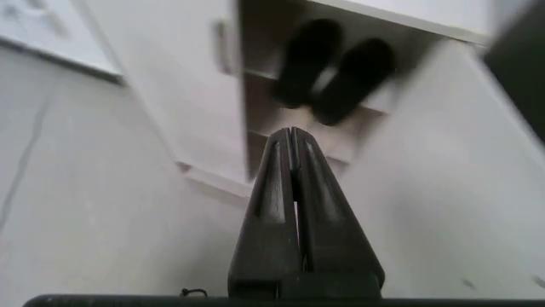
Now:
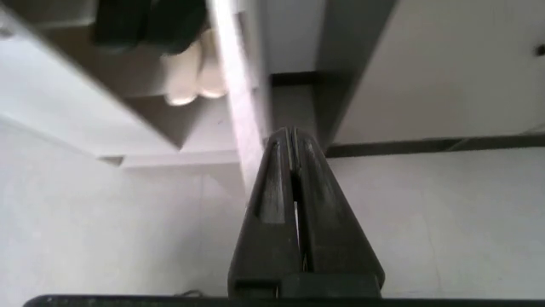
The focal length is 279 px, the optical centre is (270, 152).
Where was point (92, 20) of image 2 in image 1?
[268, 74]
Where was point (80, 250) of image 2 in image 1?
[117, 235]
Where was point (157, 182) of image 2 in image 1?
[210, 201]
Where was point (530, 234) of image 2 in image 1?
out of view
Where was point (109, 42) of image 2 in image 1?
[281, 98]
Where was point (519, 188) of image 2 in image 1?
out of view
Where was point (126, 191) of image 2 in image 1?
[179, 198]
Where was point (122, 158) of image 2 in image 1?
[189, 167]
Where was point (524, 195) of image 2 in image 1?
out of view
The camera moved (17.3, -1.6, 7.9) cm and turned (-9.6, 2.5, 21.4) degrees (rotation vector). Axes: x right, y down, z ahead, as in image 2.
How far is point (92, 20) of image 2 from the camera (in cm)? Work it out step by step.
In image 1: (268, 74)
Lens distortion: small
With the camera's turn undone = (268, 74) rotated by (9.6, -2.5, -21.4) degrees = (216, 30)
Parallax in x = 216 − 92 = 124 px
Pixels from centre = 216 − 270 = -54 px
Depth = (focal length × move right − pixels from centre × move ahead) / parallax = (279 × 17.3 − (-54) × 7.9) / 124 = (4826.7 − (-426.6)) / 124 = 5253.3 / 124 = 42.4 cm
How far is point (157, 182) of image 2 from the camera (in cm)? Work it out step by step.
In image 1: (210, 201)
Lens distortion: small
With the camera's turn undone = (210, 201) rotated by (9.6, -2.5, -21.4) degrees = (212, 175)
Parallax in x = 212 − 157 = 55 px
Pixels from centre = 212 − 270 = -58 px
Depth = (focal length × move right − pixels from centre × move ahead) / parallax = (279 × 17.3 − (-58) × 7.9) / 55 = (4826.7 − (-458.2)) / 55 = 5284.9 / 55 = 96.1 cm
